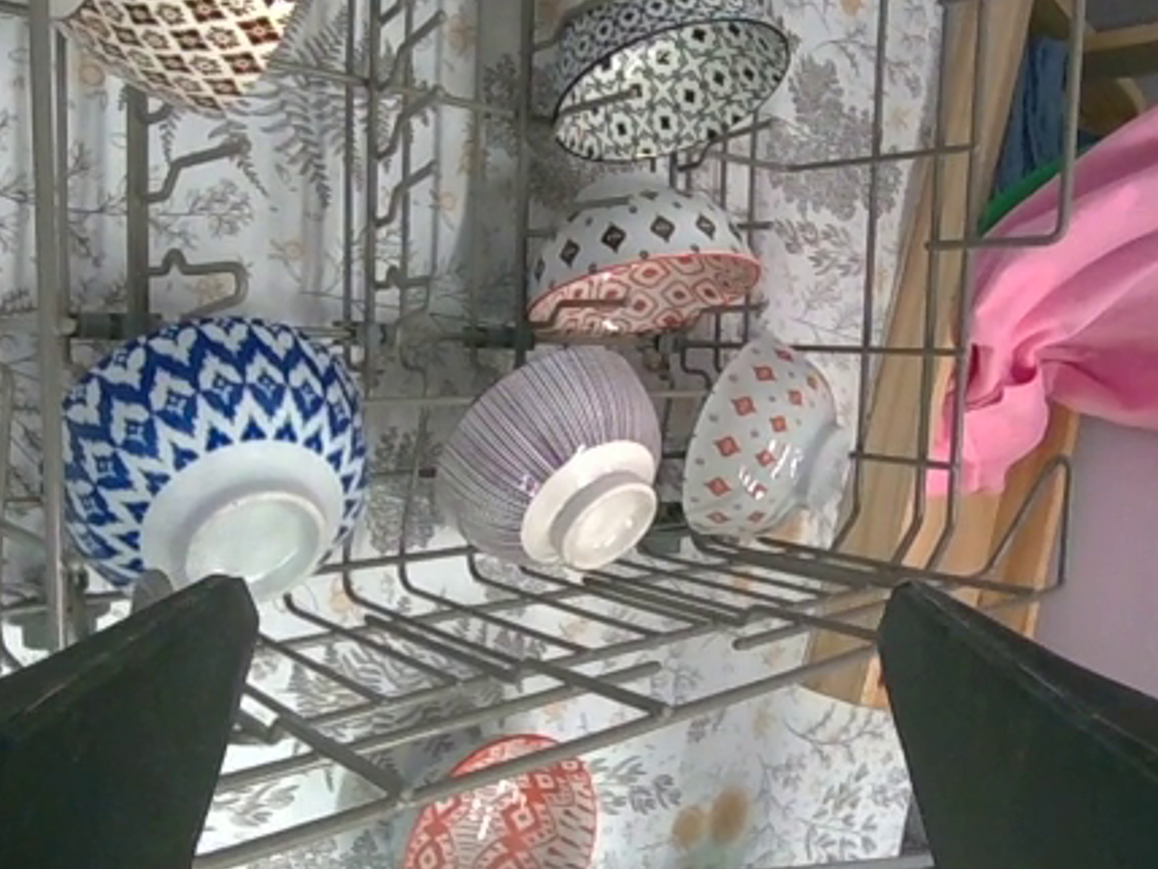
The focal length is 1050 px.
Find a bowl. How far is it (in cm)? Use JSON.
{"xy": [673, 55], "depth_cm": 48.7}
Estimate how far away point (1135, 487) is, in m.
0.86
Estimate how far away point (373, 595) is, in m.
0.52
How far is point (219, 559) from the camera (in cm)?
34.8
